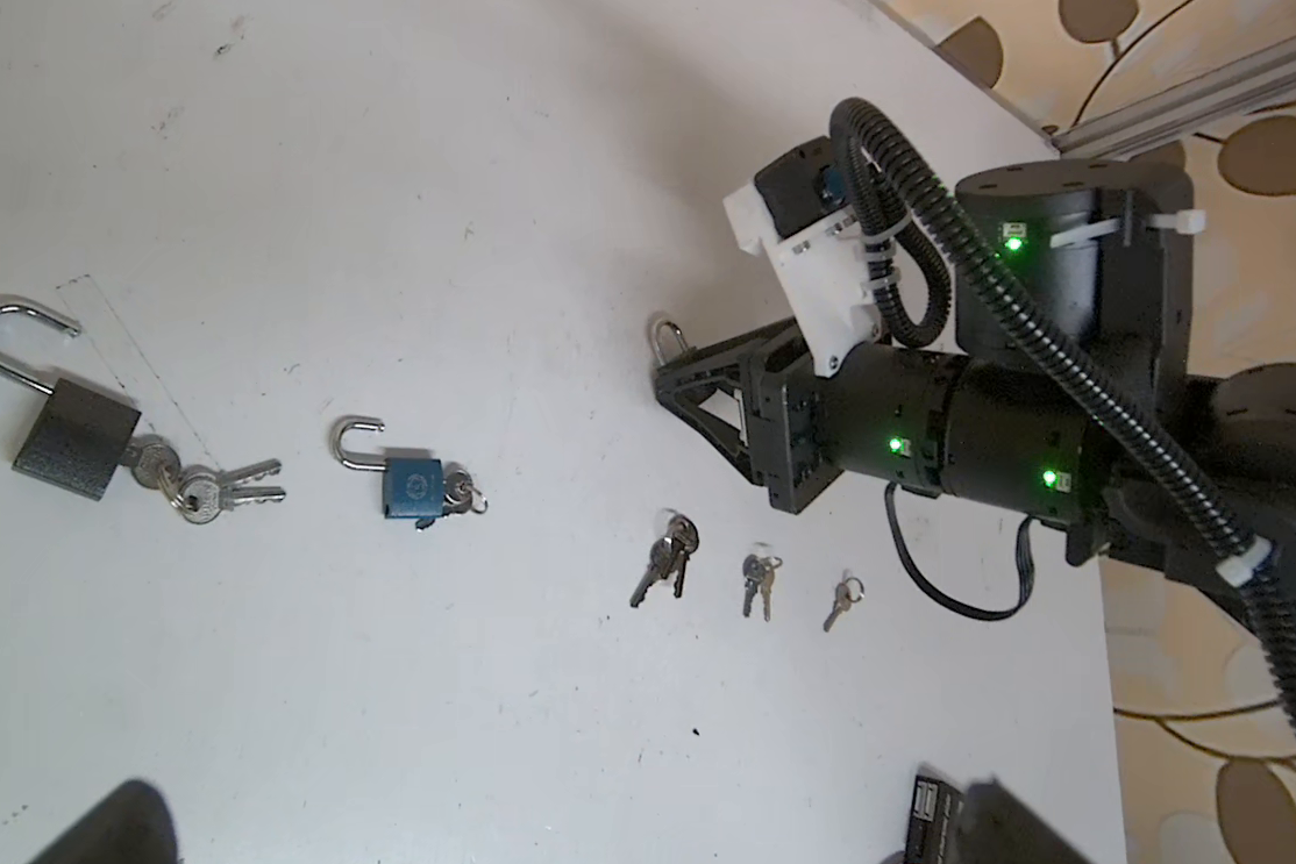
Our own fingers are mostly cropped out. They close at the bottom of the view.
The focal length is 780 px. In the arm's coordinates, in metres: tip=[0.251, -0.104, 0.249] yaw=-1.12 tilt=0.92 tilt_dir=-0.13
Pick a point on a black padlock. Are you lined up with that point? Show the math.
Black padlock: at (84, 427)
Going straight down, the gripper lands at: (170, 690)
Gap right in the image ≈ -0.040 m
Gap up in the image ≈ 0.084 m
Image right, in the arm's axes = (cos(yaw), sin(yaw)) = (cos(-1.12), sin(-1.12)) = (0.436, -0.900)
Image up, in the arm's axes = (-sin(yaw), cos(yaw)) = (0.900, 0.436)
Move = gap right * image right + gap up * image up = -0.040 * (0.436, -0.900) + 0.084 * (0.900, 0.436) = (0.058, 0.073) m
Target = tip + move = (0.251, -0.104) + (0.058, 0.073) = (0.309, -0.031) m
Distance to move = sqrt(0.058^2 + 0.073^2) = 0.093 m
Lined up (within 0.02 m)? 0.093 >= 0.02, so no
